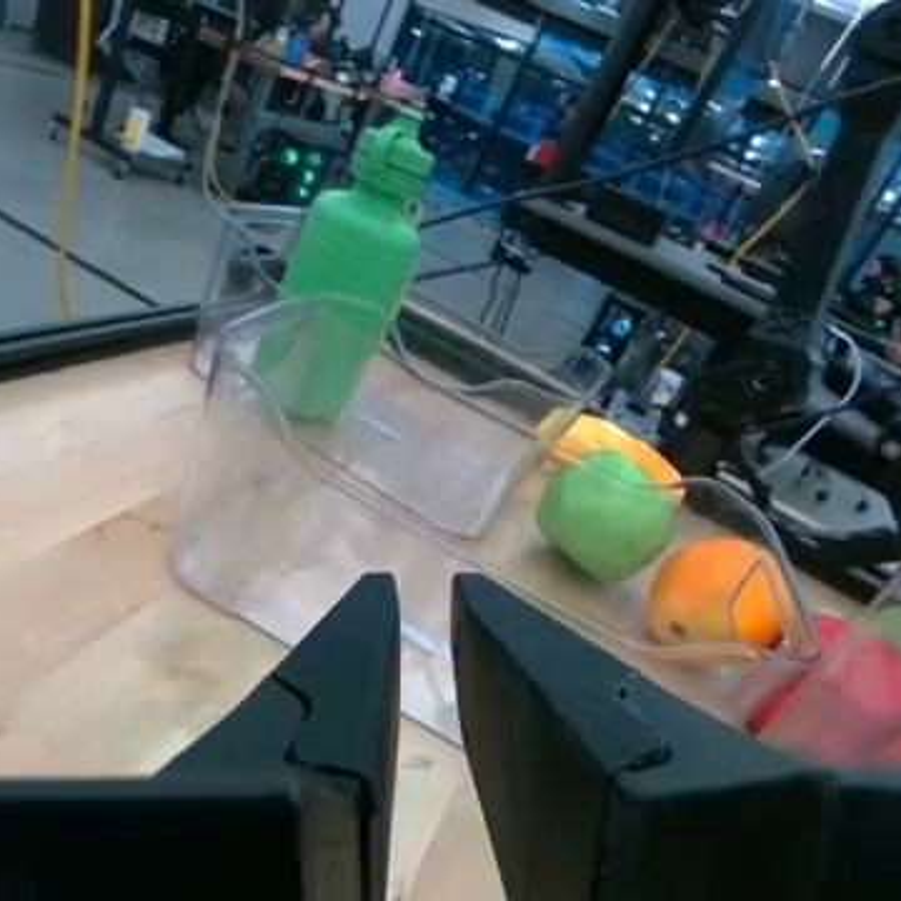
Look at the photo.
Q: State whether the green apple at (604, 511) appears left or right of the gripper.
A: right
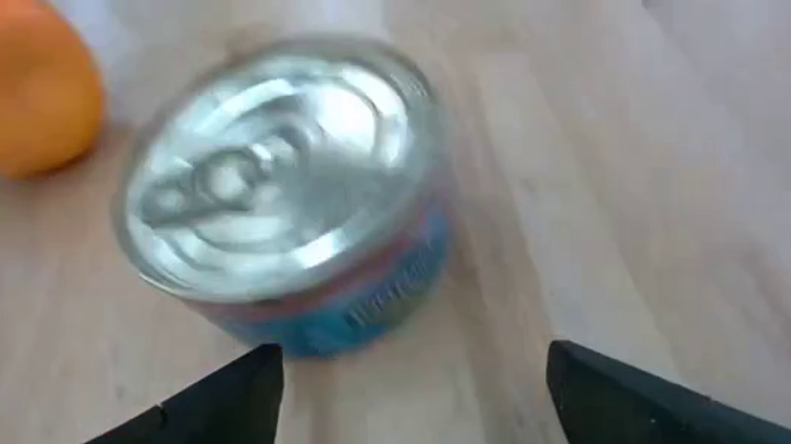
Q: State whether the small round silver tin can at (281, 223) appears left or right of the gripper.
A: left
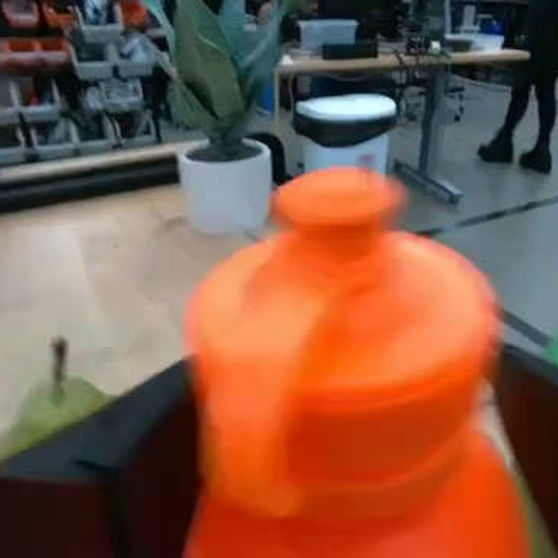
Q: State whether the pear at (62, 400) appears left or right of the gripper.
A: left
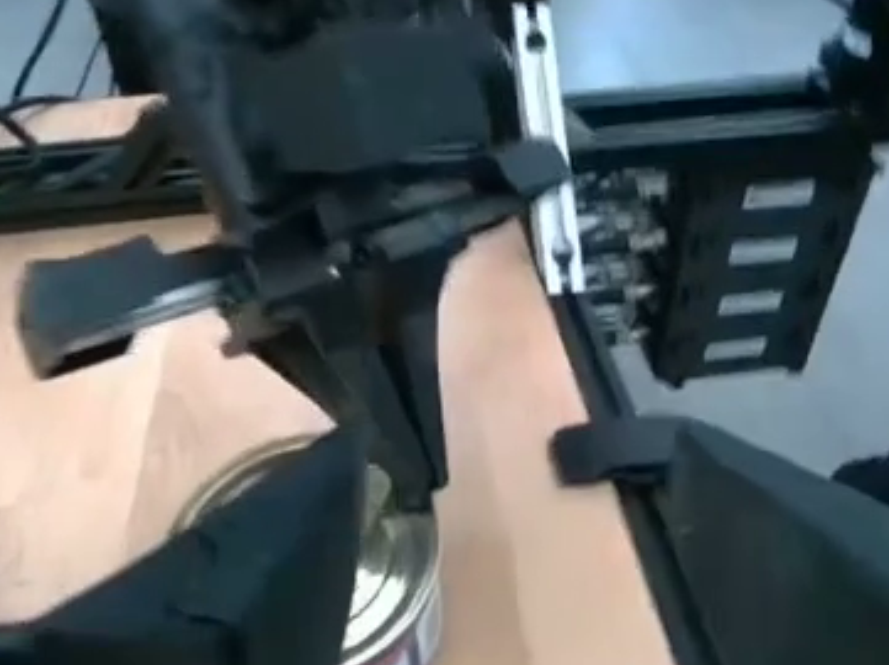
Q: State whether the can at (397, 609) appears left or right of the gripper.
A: left
